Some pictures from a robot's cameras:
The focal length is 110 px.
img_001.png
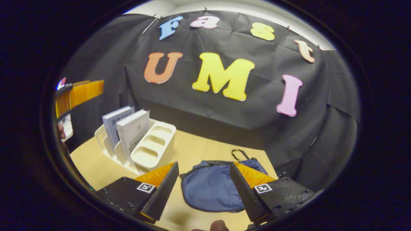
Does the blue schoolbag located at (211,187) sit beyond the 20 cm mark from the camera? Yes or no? yes
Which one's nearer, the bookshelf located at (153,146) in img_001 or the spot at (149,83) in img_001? the bookshelf located at (153,146) in img_001
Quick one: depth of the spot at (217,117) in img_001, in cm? 73.0 cm
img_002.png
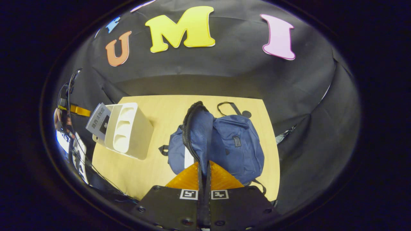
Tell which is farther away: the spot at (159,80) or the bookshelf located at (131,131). the spot at (159,80)
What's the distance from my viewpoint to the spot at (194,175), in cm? 10.1 cm
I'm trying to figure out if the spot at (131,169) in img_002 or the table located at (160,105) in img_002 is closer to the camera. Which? the spot at (131,169) in img_002
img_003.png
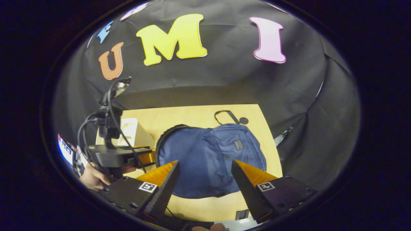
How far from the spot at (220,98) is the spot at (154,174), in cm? 62.8 cm
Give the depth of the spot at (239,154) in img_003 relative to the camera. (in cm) 41.4 cm
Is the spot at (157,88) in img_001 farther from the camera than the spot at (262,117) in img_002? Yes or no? yes
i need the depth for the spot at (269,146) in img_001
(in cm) 71.9 cm
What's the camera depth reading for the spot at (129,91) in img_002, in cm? 71.3 cm
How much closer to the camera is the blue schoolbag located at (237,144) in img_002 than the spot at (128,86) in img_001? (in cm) 35.9 cm
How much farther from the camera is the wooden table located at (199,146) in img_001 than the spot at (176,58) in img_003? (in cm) 27.8 cm
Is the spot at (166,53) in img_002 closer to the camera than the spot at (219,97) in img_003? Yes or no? yes
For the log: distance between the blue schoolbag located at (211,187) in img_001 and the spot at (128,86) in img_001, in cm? 113.0 cm
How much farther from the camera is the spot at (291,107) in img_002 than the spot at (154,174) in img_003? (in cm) 49.1 cm
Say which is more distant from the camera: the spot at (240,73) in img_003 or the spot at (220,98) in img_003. the spot at (220,98) in img_003
